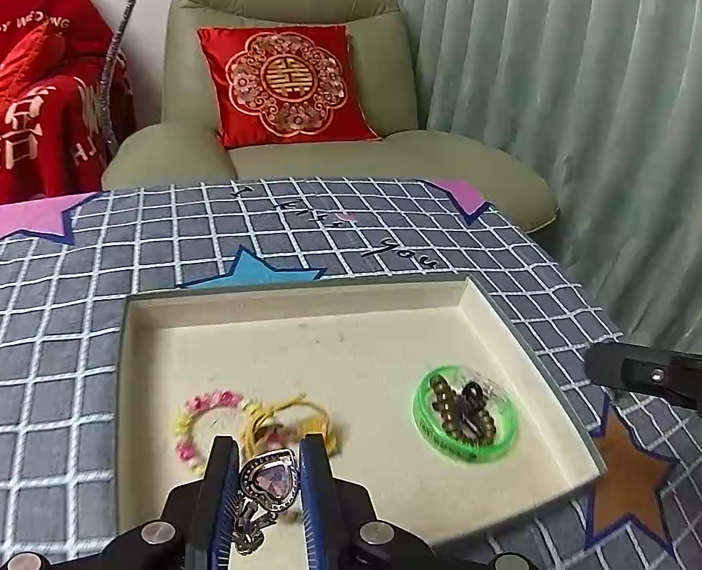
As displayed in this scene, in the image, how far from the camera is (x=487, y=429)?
0.902ft

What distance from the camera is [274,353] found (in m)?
0.312

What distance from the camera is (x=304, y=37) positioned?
1.066m

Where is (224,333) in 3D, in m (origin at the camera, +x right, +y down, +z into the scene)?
(-0.095, 0.036, 0.320)

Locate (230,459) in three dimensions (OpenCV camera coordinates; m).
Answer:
(-0.029, 0.043, 0.101)

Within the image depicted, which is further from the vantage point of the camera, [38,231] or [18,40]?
[18,40]

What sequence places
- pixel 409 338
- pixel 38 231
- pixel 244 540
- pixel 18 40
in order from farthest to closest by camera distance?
pixel 18 40
pixel 38 231
pixel 409 338
pixel 244 540

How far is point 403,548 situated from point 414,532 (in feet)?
0.572

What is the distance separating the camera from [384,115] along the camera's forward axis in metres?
1.258

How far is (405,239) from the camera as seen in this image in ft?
1.638

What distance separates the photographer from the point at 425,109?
1.427 metres

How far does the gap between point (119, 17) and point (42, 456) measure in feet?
5.360

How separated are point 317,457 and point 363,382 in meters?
0.201

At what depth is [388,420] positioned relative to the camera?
283mm

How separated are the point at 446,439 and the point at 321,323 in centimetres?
13.9

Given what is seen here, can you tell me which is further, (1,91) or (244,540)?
(1,91)

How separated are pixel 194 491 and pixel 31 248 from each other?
1.376ft

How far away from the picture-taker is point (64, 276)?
344 mm

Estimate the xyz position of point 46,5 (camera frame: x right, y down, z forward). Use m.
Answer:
(-0.921, -0.979, 0.974)

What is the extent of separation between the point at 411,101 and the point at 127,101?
37.28 inches

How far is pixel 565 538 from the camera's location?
9.06 inches

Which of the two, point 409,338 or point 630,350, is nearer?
point 630,350

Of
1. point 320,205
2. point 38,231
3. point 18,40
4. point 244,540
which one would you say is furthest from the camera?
point 18,40
